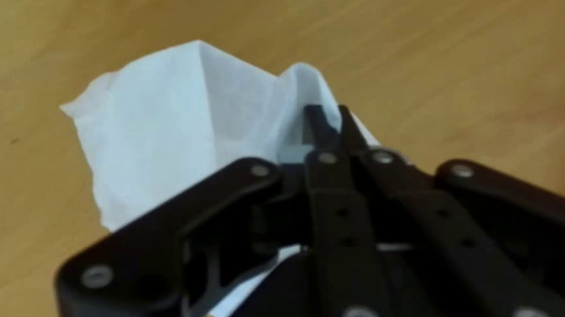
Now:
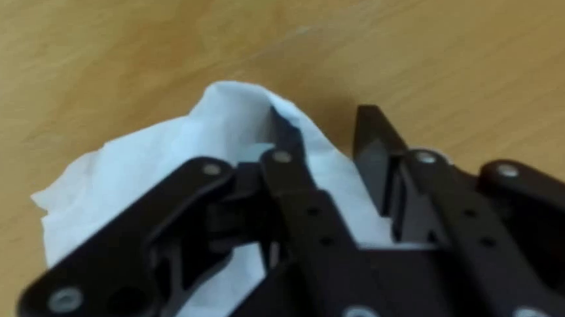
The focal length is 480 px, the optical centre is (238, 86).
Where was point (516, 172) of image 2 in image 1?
on the gripper
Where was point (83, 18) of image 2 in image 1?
out of view
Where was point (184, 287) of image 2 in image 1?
on the gripper
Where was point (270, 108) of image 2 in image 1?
moved
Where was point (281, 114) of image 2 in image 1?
moved
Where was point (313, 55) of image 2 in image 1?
out of view
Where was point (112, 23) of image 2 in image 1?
out of view
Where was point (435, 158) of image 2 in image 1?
on the gripper
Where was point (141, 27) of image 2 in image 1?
out of view
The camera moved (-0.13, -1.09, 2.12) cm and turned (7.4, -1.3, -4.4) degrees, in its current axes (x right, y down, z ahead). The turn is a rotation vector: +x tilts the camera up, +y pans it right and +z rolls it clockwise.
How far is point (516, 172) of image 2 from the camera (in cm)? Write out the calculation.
Match in image 1: it moves with the camera, so can't triangulate
Depth ≈ 11.8 cm
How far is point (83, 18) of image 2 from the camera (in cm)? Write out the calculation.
Match in image 1: out of view, so can't triangulate
Depth ≈ 15.9 cm
